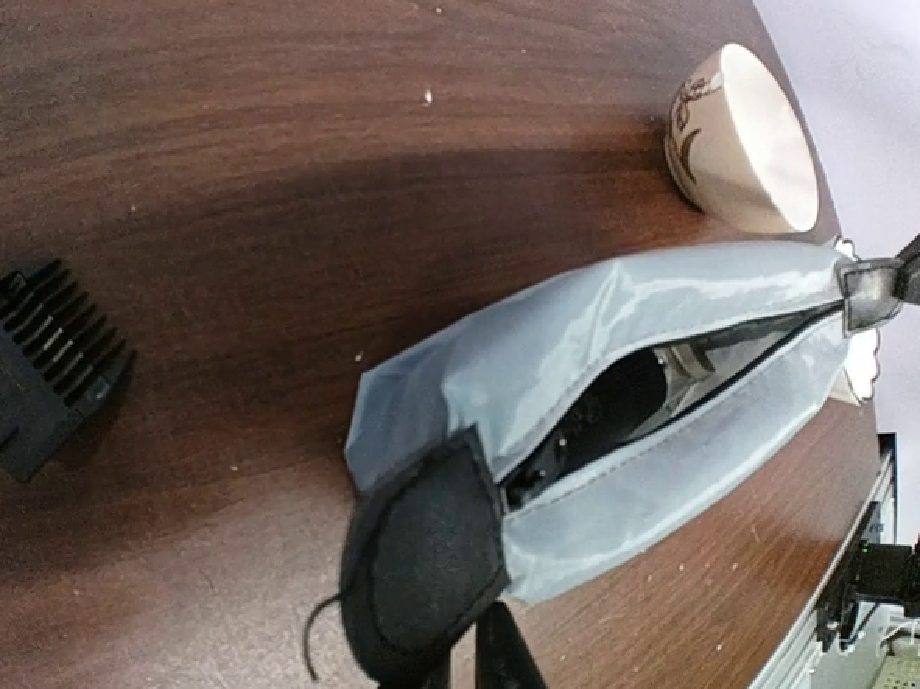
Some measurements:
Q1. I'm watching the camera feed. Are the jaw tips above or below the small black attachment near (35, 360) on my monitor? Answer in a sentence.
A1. In the picture, the jaw tips are below the small black attachment near (35, 360).

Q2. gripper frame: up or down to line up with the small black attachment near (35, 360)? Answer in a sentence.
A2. Move up.

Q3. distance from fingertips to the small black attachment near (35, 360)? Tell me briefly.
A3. My estimate: 13.1 cm.

